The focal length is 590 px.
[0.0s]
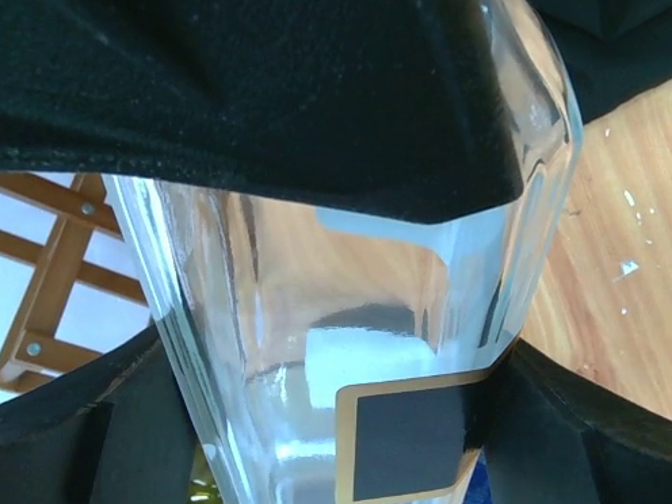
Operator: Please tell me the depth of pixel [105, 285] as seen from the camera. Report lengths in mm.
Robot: 524mm
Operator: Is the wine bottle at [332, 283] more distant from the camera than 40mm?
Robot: yes
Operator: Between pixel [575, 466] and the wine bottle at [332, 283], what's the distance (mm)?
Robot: 41mm
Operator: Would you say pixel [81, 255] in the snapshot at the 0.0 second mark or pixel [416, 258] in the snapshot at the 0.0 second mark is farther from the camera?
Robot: pixel [81, 255] in the snapshot at the 0.0 second mark
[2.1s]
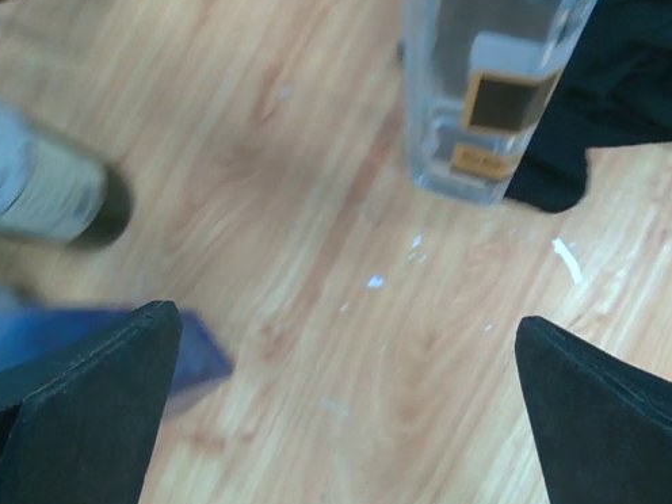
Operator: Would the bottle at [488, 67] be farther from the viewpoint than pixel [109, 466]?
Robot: yes
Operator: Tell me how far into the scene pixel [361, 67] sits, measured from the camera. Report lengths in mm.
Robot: 441mm
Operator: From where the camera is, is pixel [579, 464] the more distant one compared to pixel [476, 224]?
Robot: no
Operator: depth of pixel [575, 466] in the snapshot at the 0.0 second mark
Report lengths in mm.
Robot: 78mm
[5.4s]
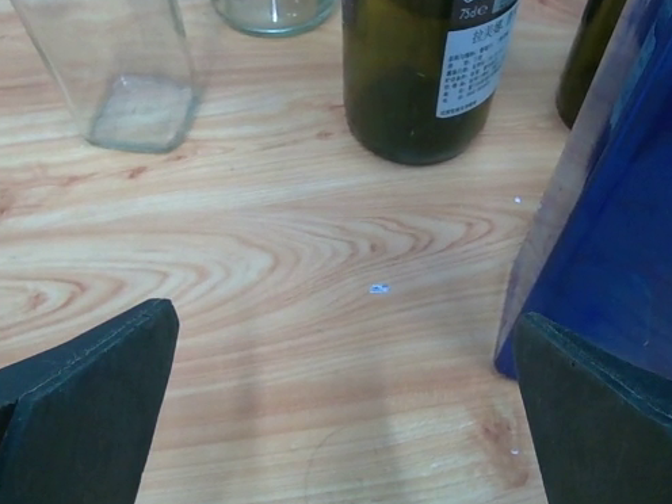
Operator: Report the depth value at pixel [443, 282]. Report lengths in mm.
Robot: 254mm
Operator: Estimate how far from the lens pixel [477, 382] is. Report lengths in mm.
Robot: 229mm
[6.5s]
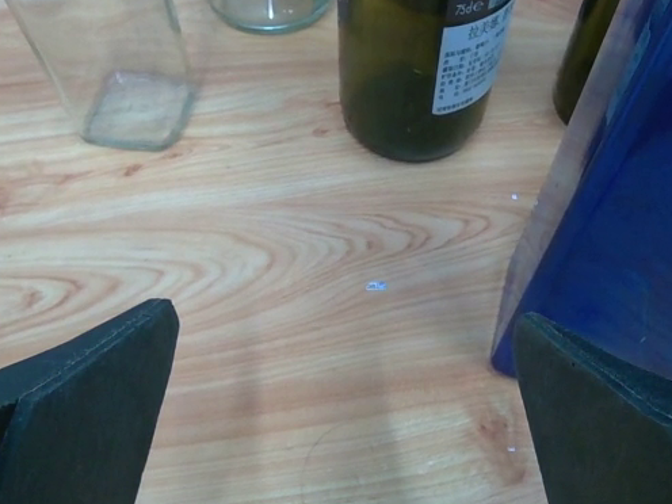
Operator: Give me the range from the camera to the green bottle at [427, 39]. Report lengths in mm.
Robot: 226mm
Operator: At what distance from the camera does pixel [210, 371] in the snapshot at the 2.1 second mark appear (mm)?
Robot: 388mm
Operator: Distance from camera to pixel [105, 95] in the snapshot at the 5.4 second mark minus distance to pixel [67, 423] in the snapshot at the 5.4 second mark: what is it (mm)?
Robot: 178mm
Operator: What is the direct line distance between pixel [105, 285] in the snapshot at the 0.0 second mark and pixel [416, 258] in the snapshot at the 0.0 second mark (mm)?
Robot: 495mm
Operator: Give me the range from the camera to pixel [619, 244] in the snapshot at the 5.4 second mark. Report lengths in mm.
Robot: 147mm
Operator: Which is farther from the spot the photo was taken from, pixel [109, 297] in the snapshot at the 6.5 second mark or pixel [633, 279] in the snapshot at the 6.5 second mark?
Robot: pixel [109, 297] in the snapshot at the 6.5 second mark
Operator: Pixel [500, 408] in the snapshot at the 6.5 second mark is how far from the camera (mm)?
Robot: 222mm
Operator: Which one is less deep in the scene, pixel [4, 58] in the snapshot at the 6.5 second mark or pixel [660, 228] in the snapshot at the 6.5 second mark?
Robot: pixel [660, 228] in the snapshot at the 6.5 second mark
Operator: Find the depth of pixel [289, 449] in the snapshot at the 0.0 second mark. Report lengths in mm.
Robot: 108mm
